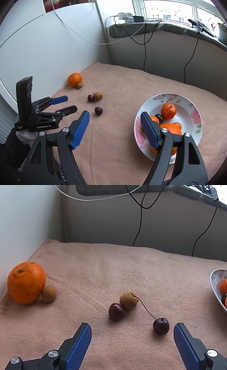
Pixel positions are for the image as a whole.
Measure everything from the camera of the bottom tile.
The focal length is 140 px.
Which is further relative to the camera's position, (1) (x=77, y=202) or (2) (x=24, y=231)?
(1) (x=77, y=202)

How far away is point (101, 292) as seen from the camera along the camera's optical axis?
0.24m

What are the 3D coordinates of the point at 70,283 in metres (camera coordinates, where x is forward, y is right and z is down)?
(0.248, -0.076, 0.010)

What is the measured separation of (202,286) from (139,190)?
1.106ft

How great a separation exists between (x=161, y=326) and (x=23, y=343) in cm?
18.8

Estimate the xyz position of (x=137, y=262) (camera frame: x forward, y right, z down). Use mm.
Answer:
(309, 51, -34)

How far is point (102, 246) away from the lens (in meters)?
0.35

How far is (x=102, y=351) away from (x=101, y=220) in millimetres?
413

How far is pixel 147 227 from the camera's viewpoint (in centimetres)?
45.8

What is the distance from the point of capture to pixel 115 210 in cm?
43.2

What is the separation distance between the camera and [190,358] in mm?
68

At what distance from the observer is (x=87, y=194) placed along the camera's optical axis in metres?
0.40

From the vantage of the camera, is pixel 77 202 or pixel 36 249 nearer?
pixel 36 249

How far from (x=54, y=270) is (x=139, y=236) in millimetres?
318

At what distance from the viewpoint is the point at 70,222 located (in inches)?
18.57

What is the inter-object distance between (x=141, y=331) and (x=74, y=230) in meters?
0.43

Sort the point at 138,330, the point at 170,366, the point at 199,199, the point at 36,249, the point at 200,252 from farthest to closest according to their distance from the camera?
the point at 200,252 > the point at 199,199 > the point at 36,249 > the point at 138,330 > the point at 170,366

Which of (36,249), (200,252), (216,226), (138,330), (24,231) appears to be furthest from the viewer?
(200,252)

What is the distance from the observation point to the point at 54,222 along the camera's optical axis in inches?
16.10

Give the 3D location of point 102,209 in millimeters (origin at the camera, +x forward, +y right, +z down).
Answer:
(434, -42, -224)

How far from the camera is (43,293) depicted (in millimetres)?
205

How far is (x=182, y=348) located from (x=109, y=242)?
18.08 inches

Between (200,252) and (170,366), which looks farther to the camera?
(200,252)
